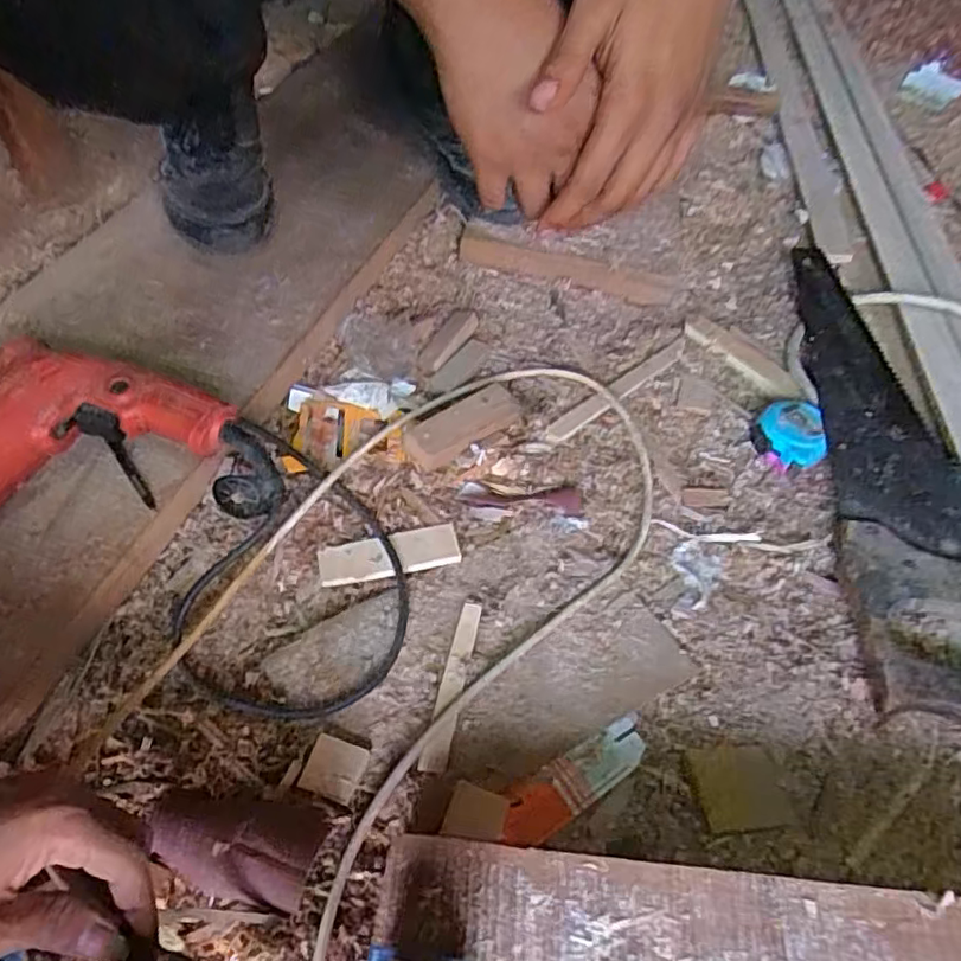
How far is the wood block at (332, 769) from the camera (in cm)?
44.0
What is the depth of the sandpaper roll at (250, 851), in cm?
40.1
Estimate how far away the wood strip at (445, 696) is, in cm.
47.3
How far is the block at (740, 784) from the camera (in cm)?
44.4
